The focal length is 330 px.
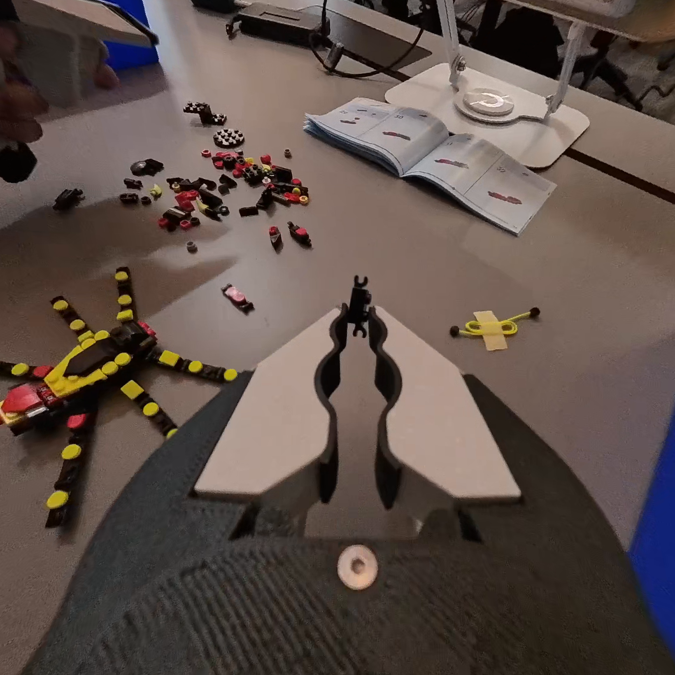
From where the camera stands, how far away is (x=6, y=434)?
0.681 ft

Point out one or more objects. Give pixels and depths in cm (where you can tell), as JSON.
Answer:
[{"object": "yellow string", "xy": [493, 325]}, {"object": "open booklet", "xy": [431, 161], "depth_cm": 33.7}, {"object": "white stand", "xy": [491, 109], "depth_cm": 38.8}, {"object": "grey table", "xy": [392, 242], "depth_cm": 29.0}]

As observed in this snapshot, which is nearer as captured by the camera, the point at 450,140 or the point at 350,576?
the point at 350,576

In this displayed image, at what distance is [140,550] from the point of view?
58 millimetres

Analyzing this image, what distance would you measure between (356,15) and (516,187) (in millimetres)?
494

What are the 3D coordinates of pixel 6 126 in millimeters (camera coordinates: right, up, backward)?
(-232, 149, -253)

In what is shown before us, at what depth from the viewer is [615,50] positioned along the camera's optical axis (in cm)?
221.2

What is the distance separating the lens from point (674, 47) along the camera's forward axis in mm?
2260

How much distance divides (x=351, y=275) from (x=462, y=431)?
0.688 feet

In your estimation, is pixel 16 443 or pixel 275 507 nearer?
pixel 275 507

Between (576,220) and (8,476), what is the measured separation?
18.44 inches

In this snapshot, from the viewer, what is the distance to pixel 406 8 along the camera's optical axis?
6.432 ft

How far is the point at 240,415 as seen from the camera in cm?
8.3

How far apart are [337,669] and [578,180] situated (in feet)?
1.471

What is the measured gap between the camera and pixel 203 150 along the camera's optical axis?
14.19 inches

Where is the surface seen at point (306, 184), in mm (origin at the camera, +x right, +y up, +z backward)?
(-28, 152, -332)

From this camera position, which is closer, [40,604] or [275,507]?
[275,507]

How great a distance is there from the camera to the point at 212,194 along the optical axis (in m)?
0.307
